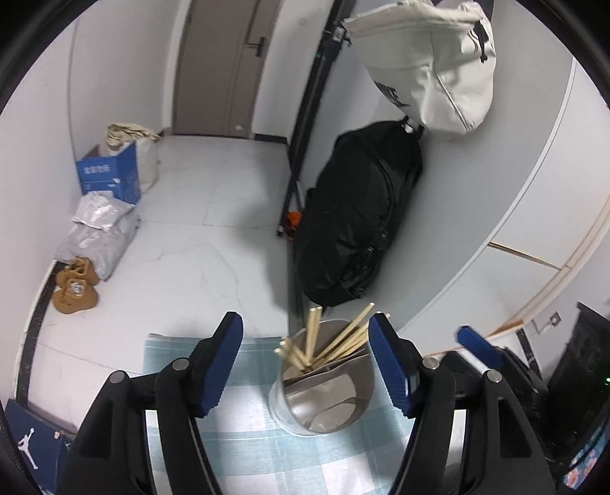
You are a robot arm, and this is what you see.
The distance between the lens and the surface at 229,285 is 925 mm.
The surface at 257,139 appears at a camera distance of 2134 mm.
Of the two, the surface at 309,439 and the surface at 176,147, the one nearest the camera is the surface at 309,439.
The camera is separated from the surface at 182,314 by 779 mm.
